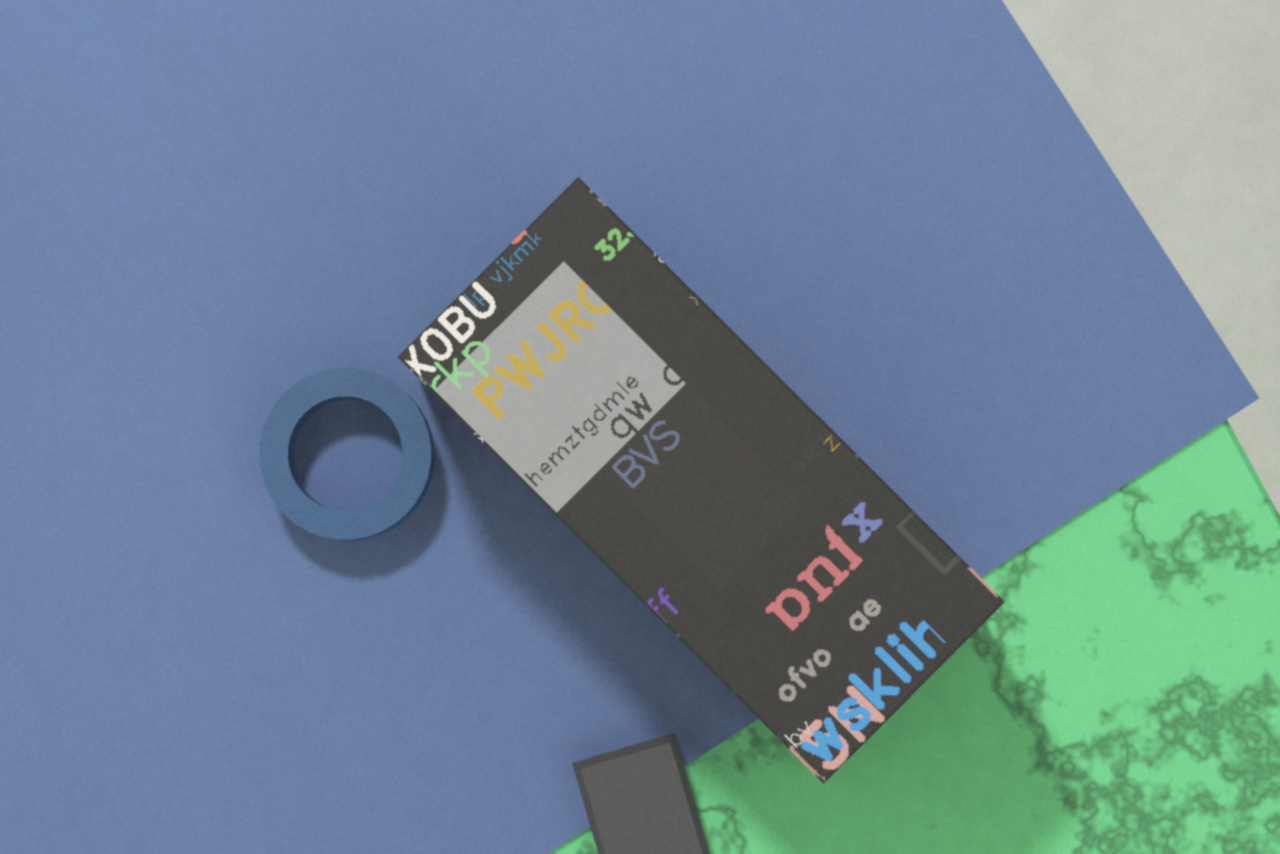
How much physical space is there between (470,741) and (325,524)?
7.5 cm

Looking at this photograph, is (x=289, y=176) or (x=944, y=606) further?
(x=289, y=176)

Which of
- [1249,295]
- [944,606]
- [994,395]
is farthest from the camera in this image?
[1249,295]

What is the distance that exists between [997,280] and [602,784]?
0.594ft

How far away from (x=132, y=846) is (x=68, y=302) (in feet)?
0.51

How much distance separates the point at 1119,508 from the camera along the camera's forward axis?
109.8 centimetres

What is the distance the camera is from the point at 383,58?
1.10 m

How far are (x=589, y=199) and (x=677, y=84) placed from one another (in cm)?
10.5

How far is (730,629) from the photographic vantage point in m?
1.00

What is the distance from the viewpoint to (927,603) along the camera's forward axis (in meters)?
1.00

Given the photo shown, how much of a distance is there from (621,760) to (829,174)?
0.18 meters

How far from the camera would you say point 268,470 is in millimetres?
1079

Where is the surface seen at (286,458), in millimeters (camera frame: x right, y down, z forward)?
(-98, 9, 1079)

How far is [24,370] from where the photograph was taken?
3.606ft

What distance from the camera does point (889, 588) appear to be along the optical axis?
39.50 inches

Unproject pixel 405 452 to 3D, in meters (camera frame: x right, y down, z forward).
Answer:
(-0.065, 0.007, 1.079)

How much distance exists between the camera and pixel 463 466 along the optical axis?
1.10 meters

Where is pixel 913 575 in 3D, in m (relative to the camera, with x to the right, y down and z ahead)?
(0.071, 0.038, 1.003)

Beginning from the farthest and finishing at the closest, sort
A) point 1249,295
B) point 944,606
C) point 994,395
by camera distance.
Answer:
1. point 1249,295
2. point 994,395
3. point 944,606

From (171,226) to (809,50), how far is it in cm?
18.8

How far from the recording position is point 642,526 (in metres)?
1.00

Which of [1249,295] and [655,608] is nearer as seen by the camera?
[655,608]

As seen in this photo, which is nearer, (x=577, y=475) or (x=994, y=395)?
(x=577, y=475)
